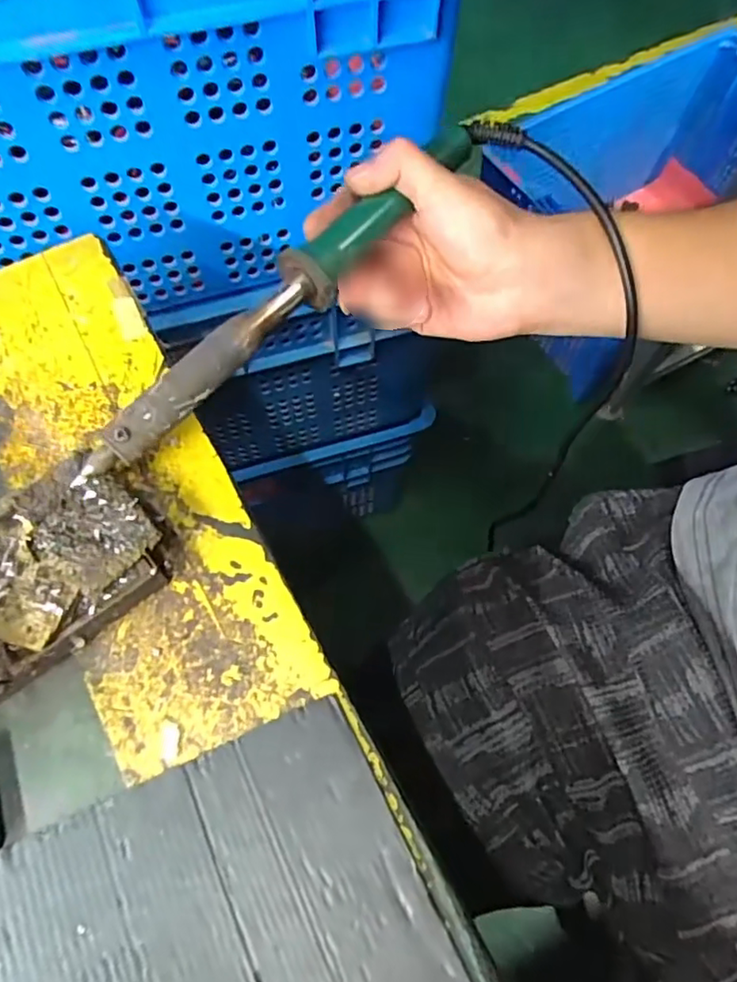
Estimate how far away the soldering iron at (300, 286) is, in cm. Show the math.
Edges: (111, 470), (462, 127)
True span parallel to the image plane ≈ 23.9 cm
Span in the image = √((462 − 111)² + (470 − 127)²) = 491 px
Focal length ≈ 620 px
Distance = focal length × true span / span in the image = 620 × 23.9 / 491 = 30.2 cm
